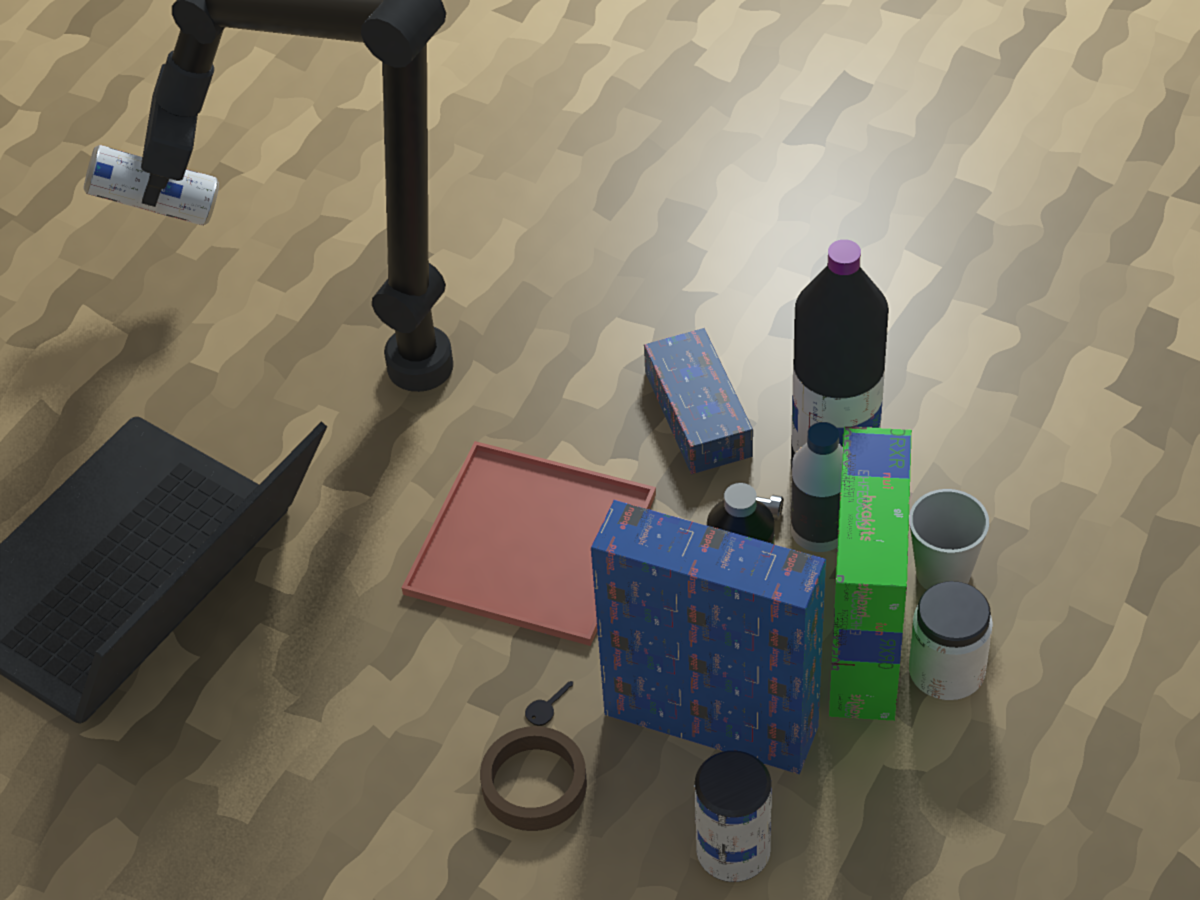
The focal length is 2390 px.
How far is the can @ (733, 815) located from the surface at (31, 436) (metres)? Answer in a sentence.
The 3D distance between the can @ (733, 815) and the surface at (31, 436) comes to 0.90 m.
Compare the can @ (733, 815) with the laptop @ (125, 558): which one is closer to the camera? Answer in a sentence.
When the can @ (733, 815) and the laptop @ (125, 558) are compared by distance to the camera, the closer is the can.
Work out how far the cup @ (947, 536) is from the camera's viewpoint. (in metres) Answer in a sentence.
The cup @ (947, 536) has a depth from the camera of 2.32 m.
